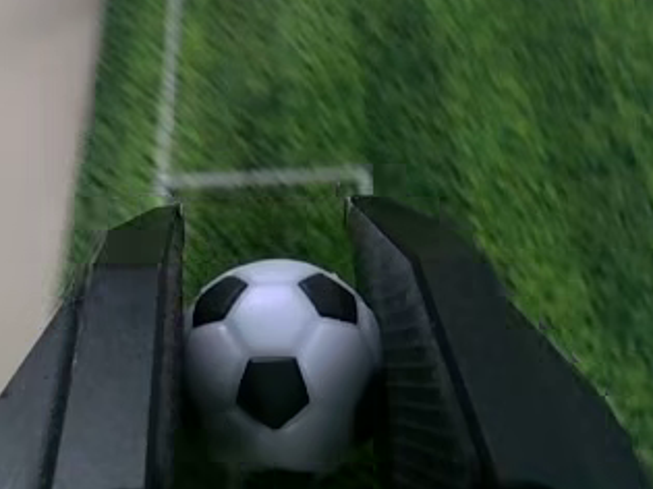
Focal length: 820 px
Question: Could you check which is nearer to the camera, pixel (258, 396) or pixel (618, 224)?
Answer: Pixel (258, 396).

Question: Could you check which is nearer to the camera, pixel (540, 270) or the soccer ball seen at (280, 361)?
Answer: The soccer ball seen at (280, 361).

Question: Could you check which is nearer to the camera, pixel (372, 71) or pixel (575, 315)?
Answer: Pixel (575, 315).

Question: What's the z-distance of pixel (457, 127) from the camera? Measure in metres. Roughly is fine.
Answer: 0.12 m.

Question: how far away is the soccer ball seen at (280, 361) from pixel (540, 270)
Measure in metres. Roughly is fine.
Answer: 0.04 m.

